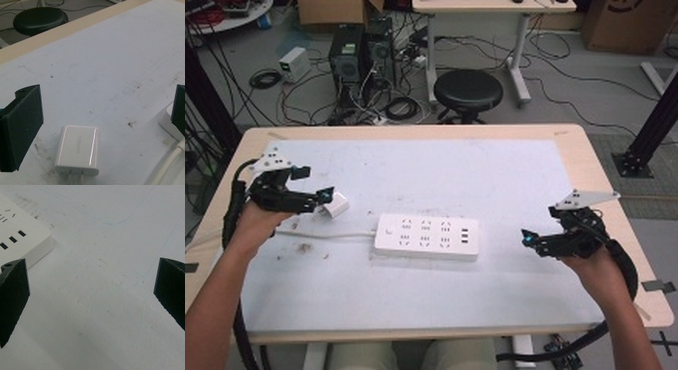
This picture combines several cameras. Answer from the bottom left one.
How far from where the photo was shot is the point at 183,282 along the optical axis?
0.286ft

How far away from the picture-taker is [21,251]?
19.3 centimetres

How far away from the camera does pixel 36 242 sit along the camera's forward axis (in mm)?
202

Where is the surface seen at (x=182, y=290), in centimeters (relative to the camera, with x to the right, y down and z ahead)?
(4.5, 0.7, 8.8)

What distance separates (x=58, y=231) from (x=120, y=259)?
10.3 cm

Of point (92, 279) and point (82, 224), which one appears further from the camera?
point (82, 224)

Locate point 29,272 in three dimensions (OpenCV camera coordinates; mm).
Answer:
(-83, -7, 214)

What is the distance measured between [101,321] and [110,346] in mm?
29

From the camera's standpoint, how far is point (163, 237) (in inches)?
10.59

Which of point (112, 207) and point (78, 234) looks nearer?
point (78, 234)

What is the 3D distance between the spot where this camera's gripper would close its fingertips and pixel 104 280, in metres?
0.109

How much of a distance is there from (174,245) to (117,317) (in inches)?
5.85

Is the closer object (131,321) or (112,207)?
(131,321)

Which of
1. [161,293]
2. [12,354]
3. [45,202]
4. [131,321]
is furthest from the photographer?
[45,202]

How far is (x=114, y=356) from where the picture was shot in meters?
0.179

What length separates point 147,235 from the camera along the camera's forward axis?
0.268 meters

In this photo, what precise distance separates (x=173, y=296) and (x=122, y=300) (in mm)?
117

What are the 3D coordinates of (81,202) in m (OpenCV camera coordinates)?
(-0.020, -0.131, 0.290)

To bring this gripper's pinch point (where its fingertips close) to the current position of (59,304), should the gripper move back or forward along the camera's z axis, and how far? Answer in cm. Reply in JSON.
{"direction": "forward", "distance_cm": 8.5}

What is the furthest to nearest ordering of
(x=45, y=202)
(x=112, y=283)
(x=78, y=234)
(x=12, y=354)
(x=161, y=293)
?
1. (x=45, y=202)
2. (x=78, y=234)
3. (x=112, y=283)
4. (x=12, y=354)
5. (x=161, y=293)

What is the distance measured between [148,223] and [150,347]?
0.190 metres

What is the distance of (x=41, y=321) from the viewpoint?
187mm

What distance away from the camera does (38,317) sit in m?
0.188

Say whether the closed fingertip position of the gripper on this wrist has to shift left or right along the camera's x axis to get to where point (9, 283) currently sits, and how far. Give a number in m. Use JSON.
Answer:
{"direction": "left", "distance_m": 0.042}

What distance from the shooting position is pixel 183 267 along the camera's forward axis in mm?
93

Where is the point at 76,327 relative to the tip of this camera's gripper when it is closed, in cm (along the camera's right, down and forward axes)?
(-1.7, 5.0, 7.5)

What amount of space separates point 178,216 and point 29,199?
0.258 meters
